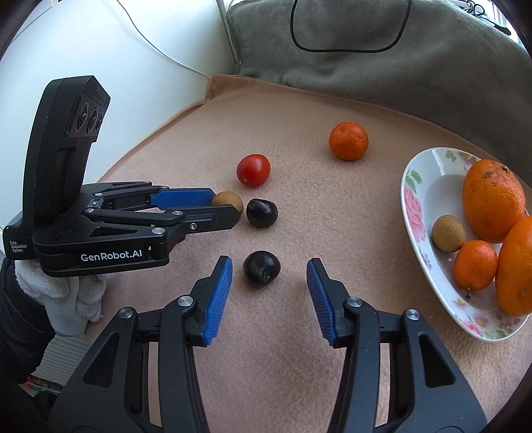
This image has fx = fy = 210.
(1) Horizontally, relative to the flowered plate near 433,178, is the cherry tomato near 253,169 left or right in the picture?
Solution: Left.
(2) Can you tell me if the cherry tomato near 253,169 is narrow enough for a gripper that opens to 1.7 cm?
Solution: No.
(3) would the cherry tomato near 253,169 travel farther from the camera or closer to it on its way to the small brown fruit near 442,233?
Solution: Closer.
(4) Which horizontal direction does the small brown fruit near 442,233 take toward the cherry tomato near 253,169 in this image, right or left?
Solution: Left.
